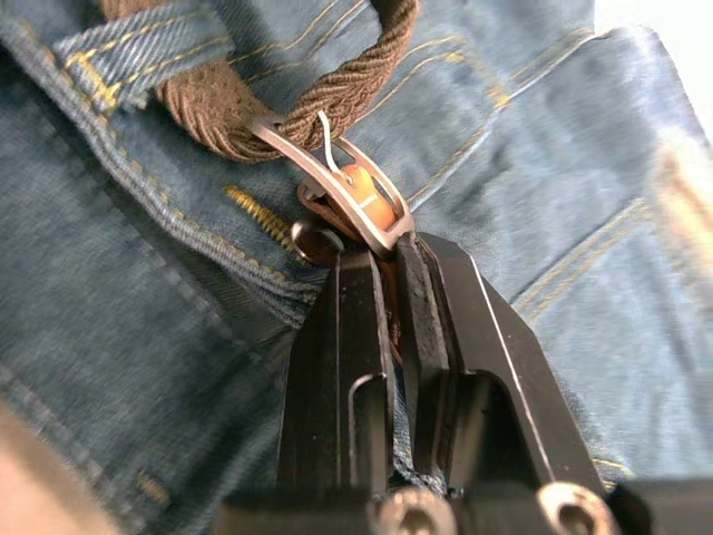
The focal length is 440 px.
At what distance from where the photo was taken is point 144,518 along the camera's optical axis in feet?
0.283

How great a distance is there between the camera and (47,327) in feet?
0.286

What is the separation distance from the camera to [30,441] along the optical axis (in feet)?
0.271

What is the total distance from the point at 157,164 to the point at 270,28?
0.244ft

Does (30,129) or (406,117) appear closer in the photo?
(30,129)

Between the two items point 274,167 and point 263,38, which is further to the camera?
point 263,38

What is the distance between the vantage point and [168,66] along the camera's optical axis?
0.096m

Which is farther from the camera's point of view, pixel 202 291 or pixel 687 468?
pixel 687 468

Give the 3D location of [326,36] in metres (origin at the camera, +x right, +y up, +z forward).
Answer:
(-0.010, 0.080, 0.157)

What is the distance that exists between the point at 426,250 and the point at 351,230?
18mm

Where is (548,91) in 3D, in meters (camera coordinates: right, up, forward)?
(0.109, 0.093, 0.243)

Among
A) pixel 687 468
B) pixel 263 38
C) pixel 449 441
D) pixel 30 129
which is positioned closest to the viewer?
pixel 449 441

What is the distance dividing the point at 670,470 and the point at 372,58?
20.8 centimetres

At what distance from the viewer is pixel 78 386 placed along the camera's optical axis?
0.087 m

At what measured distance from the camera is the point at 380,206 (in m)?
0.102

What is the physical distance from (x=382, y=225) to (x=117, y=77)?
0.064 m

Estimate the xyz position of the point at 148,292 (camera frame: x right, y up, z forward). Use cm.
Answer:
(-4.5, -0.7, 9.6)

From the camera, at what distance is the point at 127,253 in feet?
0.314

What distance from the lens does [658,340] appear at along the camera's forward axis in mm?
222

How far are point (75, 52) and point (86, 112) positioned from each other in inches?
0.44

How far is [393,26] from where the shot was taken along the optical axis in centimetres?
9.8

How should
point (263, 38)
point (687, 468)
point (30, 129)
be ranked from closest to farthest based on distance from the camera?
1. point (30, 129)
2. point (263, 38)
3. point (687, 468)

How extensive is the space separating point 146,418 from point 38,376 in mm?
22
